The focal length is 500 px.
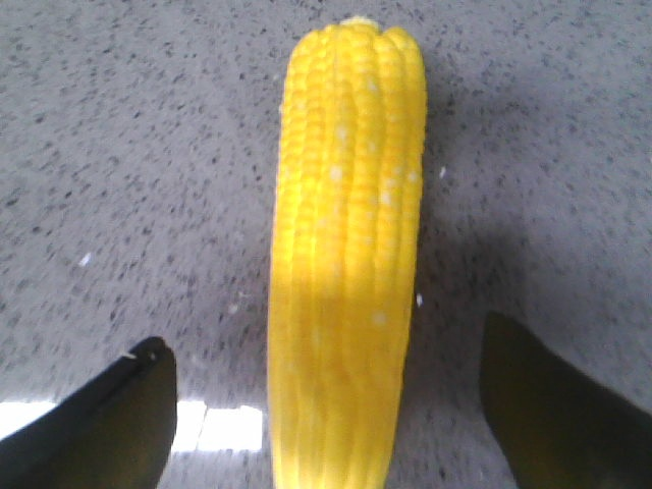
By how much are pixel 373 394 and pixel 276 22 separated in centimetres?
15.0

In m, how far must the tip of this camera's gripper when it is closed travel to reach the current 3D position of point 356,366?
0.036

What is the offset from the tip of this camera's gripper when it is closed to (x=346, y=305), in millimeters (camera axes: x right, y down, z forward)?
(4, -10, 34)

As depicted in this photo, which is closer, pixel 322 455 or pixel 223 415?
pixel 322 455

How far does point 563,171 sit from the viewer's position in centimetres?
20.9

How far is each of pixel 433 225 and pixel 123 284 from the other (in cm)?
12.3

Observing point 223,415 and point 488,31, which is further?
point 488,31

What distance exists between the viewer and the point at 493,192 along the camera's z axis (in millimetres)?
206

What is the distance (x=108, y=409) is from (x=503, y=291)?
0.159 m

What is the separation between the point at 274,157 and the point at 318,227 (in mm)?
58

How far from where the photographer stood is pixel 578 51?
0.216 metres

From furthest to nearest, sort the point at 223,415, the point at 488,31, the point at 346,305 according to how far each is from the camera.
the point at 488,31 → the point at 223,415 → the point at 346,305

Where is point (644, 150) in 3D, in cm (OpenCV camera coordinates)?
(13.5, -3.5, 21.3)

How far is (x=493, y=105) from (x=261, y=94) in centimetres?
9.6

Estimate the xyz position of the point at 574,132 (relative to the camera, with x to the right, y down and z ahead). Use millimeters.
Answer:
(105, -42, 211)

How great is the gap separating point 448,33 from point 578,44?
2.22 inches

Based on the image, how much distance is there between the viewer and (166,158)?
0.648ft

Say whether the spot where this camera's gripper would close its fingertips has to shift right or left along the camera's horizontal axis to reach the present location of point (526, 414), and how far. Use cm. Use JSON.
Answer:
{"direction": "right", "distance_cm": 3.5}

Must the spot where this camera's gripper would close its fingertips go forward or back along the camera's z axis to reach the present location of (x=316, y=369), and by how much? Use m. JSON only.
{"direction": "forward", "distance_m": 0.035}

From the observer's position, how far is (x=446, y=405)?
0.195 metres

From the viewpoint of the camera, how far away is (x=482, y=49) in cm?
21.3

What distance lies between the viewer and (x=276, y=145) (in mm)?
201

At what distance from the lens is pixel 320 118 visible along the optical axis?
15.7cm

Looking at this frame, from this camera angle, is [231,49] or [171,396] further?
[231,49]

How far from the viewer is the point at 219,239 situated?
19.5cm

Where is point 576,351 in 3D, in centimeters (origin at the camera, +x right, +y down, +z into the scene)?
(10.0, 4.7, 20.1)

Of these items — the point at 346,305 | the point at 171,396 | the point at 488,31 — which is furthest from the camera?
the point at 488,31
